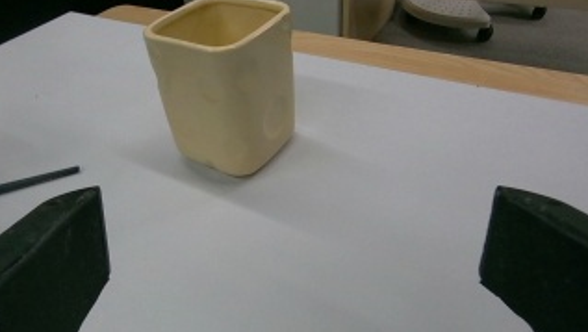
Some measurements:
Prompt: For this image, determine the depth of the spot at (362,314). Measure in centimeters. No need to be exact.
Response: 22 centimeters or so.

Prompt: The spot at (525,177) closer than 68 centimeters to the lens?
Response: yes

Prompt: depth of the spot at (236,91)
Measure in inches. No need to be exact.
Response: The depth is 10 inches.

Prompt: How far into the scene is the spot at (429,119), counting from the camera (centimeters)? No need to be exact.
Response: Approximately 36 centimeters.

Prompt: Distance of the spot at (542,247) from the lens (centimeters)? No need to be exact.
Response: I'd estimate 8 centimeters.

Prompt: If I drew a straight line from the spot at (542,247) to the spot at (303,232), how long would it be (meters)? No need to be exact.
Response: I'd say 0.19 meters.

